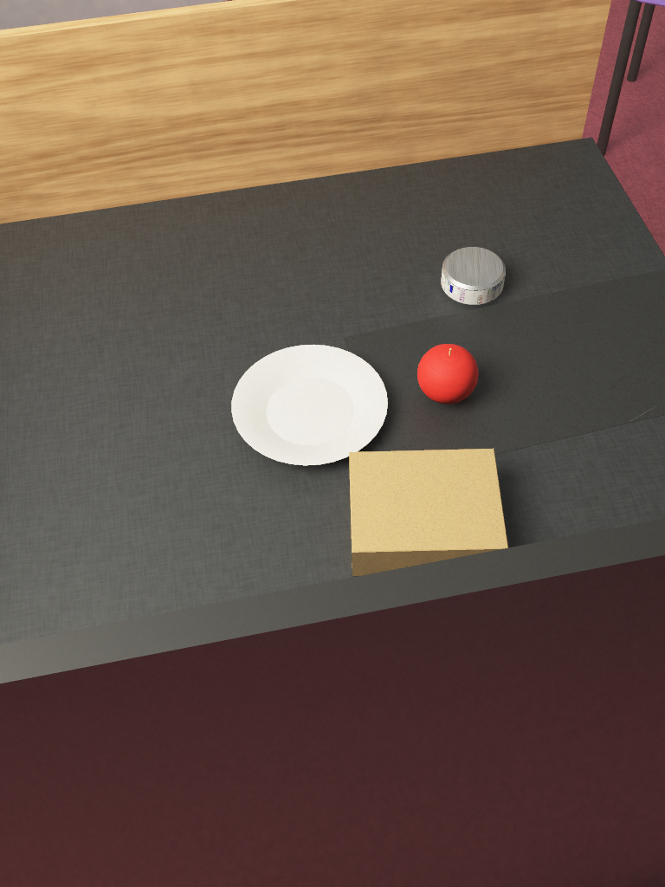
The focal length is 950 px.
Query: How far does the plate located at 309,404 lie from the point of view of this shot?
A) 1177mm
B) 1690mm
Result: A
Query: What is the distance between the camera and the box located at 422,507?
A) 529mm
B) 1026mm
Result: B
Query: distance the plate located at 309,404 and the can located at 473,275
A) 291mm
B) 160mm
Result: A
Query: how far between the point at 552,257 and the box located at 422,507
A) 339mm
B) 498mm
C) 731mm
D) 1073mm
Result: B
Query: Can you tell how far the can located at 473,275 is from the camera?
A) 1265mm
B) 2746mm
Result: A
